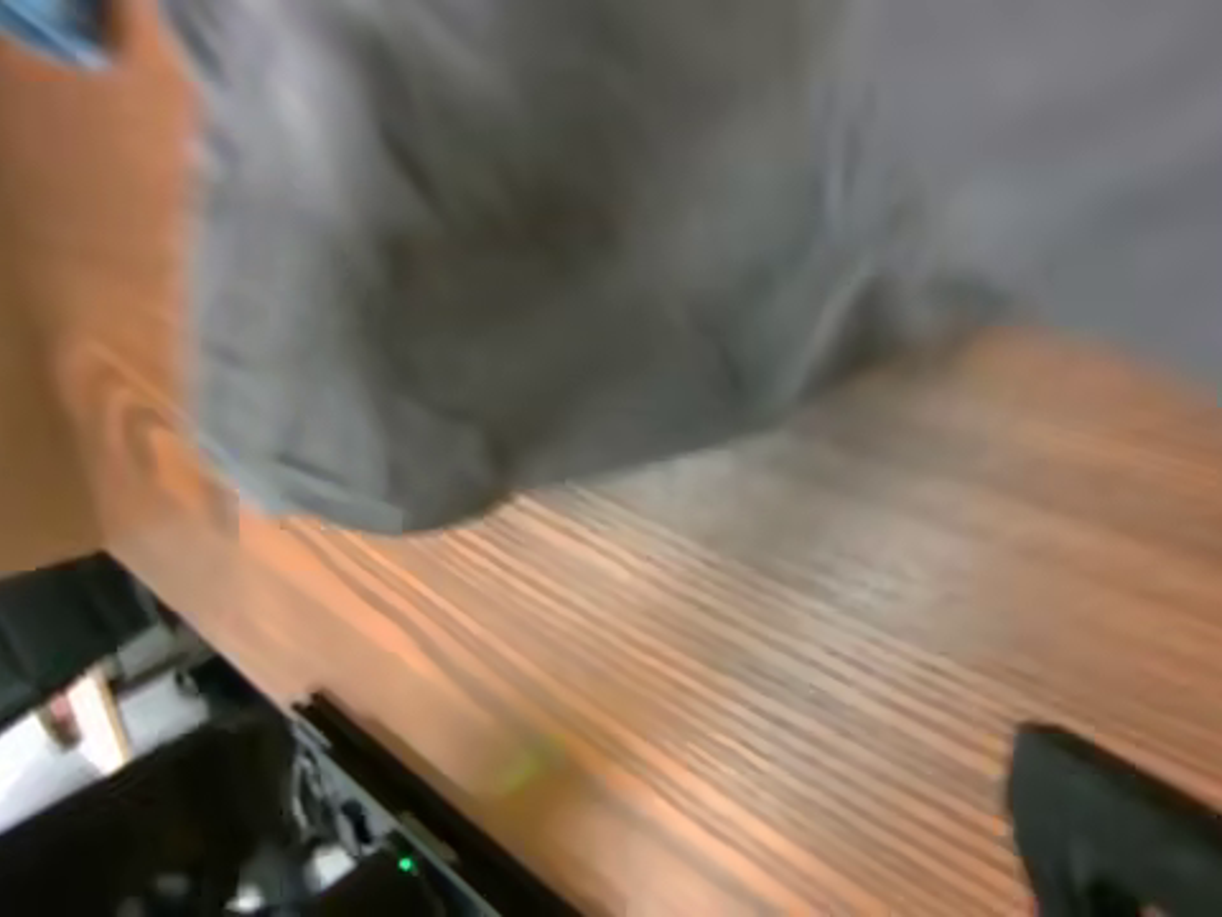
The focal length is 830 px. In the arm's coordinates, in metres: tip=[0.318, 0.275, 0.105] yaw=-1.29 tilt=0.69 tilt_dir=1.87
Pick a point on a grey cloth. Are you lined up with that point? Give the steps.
Grey cloth: pixel (586, 215)
Spot straight below the gripper: (990, 440)
Offset right in the picture ≈ -0.117 m
Offset up in the picture ≈ 0.035 m
Picture right, in the arm's axes = (cos(yaw), sin(yaw)) = (cos(-1.29), sin(-1.29)) = (0.277, -0.961)
Picture up, in the arm's axes = (-sin(yaw), cos(yaw)) = (0.961, 0.277)
Move = offset right · picture right + offset up · picture up = -0.117 · (0.277, -0.961) + 0.035 · (0.961, 0.277) = (0.001, 0.122) m
Goal = tip + move = (0.318, 0.275) + (0.001, 0.122) = (0.319, 0.397) m
Distance to move = √(0.001² + 0.122²) = 0.122 m
Lined up (within 0.02 m)? 0.122 ≥ 0.02, so no
